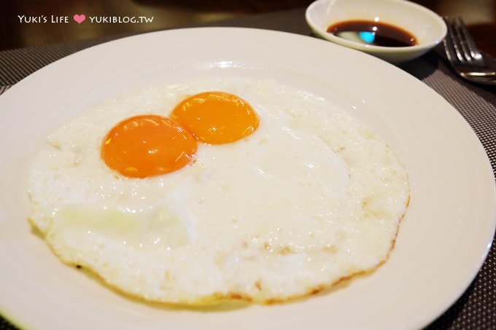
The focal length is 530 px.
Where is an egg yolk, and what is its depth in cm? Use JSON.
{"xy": [147, 146], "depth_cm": 24.0}
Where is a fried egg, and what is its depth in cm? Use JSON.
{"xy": [221, 197], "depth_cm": 22.8}
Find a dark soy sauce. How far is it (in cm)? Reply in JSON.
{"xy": [373, 33], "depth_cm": 35.3}
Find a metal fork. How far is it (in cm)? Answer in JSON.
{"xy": [466, 54], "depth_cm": 33.2}
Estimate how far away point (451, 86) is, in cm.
31.4
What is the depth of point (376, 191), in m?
0.23
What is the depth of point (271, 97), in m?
0.28
